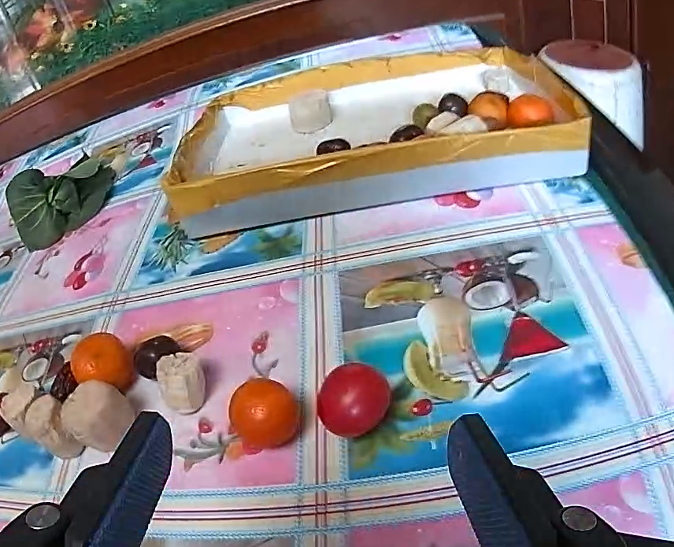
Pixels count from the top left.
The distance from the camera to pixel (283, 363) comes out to 9.5 inches.
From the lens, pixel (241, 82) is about 20.3 inches away.
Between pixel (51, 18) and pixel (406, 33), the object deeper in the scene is pixel (51, 18).
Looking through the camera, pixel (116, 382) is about 9.4 inches away.
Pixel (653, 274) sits 8.9 inches from the camera.
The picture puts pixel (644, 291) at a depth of 8.6 inches.
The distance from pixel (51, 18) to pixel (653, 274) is 58.1 inches.
